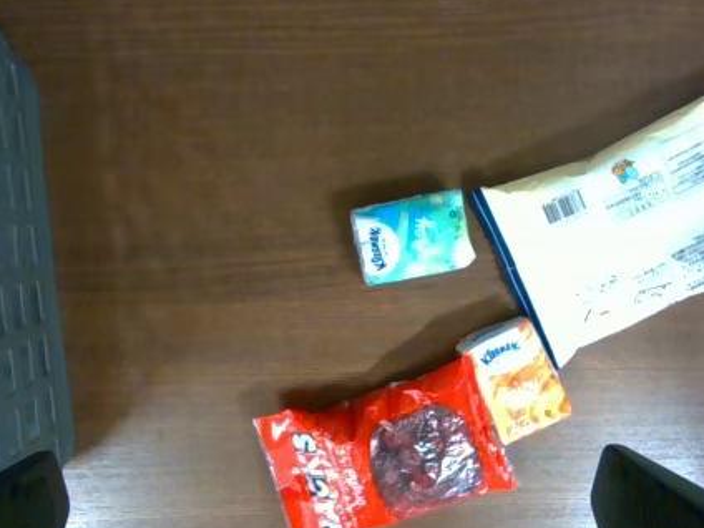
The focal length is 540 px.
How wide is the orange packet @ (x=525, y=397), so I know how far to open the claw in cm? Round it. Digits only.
5
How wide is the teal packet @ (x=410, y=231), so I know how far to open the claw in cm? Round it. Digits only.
5
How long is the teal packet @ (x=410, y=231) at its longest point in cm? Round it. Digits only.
7
